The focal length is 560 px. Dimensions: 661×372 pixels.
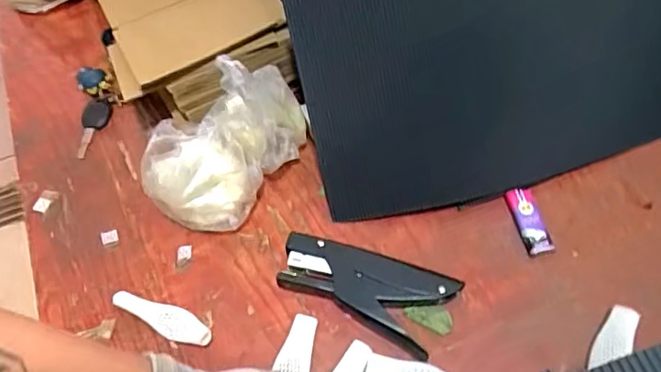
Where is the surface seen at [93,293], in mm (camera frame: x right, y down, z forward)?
(-215, 98, 513)

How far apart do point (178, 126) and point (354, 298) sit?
231mm

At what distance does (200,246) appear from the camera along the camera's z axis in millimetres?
528

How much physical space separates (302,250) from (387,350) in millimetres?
111

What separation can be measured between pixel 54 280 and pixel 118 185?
11.3 centimetres

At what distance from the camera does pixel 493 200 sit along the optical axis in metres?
0.527

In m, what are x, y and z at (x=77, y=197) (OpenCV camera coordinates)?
(-0.254, 0.011, 0.566)

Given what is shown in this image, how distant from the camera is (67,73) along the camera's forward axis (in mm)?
655

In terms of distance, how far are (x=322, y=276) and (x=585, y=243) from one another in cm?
23.7

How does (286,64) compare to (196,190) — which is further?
(286,64)

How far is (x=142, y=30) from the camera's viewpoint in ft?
1.815

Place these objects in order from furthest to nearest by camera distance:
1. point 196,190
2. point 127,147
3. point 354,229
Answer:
point 127,147 → point 354,229 → point 196,190

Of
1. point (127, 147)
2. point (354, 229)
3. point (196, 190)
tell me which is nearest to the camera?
point (196, 190)

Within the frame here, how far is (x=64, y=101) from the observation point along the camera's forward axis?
2.077ft

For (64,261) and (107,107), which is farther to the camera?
(107,107)

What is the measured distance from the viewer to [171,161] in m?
0.472

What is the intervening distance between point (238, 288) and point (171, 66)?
212 mm

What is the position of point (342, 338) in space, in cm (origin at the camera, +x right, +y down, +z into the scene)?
(1.0, 12.8, 47.4)

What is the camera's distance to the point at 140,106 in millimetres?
628

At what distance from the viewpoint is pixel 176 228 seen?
0.540 m

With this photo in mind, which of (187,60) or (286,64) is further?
(286,64)

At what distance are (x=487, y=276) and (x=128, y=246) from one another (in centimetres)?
33.4

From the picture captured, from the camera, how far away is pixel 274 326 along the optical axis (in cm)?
48.4
